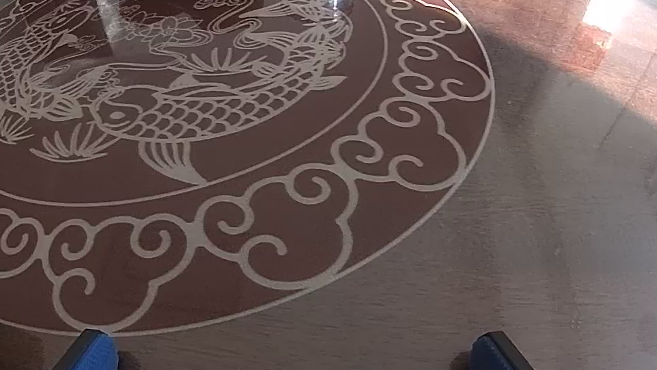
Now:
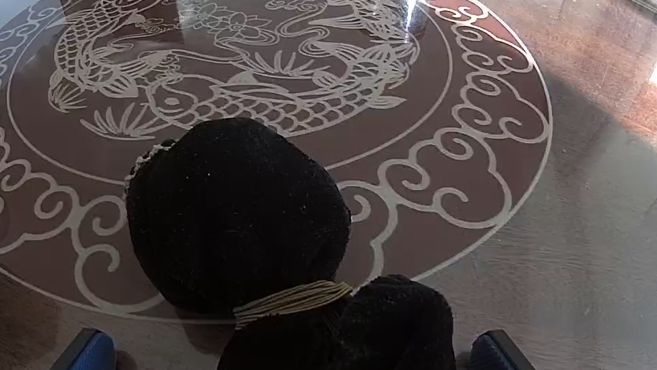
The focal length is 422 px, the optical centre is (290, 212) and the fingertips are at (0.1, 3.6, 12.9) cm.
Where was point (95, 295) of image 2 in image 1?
[77, 319]
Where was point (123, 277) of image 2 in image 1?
[102, 297]
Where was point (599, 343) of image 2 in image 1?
[574, 280]
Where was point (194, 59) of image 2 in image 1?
[133, 70]
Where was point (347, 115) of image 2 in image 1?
[291, 101]
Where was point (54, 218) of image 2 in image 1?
[22, 251]
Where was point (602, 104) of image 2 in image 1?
[539, 52]
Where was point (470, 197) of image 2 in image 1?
[425, 161]
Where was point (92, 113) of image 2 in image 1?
[41, 141]
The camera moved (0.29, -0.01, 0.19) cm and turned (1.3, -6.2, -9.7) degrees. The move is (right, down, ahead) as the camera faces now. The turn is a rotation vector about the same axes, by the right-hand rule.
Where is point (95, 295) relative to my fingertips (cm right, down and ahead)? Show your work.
Same point in image 1: (77, 319)
Lens distortion: too large to triangulate
Depth: about 12.4 cm
Right of the camera: about -6.3 cm
Down from the camera: about 2.7 cm
Offset = (right, down, depth) - fingertips = (-6.3, 2.7, 12.4) - (0.1, 3.6, 12.9) = (-6.4, -0.9, -0.5) cm
Is that point where the fingertips would close? no
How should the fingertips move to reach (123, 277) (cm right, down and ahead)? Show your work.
Same point in image 1: (102, 297)
Lens distortion: too large to triangulate
Depth: about 12.8 cm
Right of the camera: about -5.4 cm
Down from the camera: about 2.1 cm
Offset = (right, down, depth) - fingertips = (-5.4, 2.1, 12.8) - (0.1, 3.6, 12.9) = (-5.5, -1.5, -0.1) cm
Is that point where the fingertips would close? no
